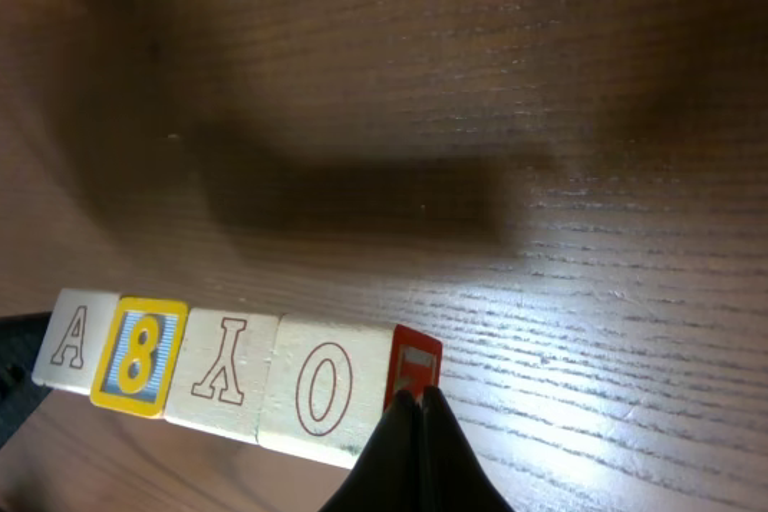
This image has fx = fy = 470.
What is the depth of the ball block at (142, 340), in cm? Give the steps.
Physical span ≈ 3.1 cm
Endpoints: (124, 411), (153, 300)
Apparent span = √((153 - 124)² + (411 - 300)²) = 115 px
Distance = focal length · physical span / apparent span = 470 · 3.1 / 115 = 12.7 cm
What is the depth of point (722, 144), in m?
0.116
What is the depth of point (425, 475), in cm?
6.4
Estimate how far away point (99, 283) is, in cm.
25.0
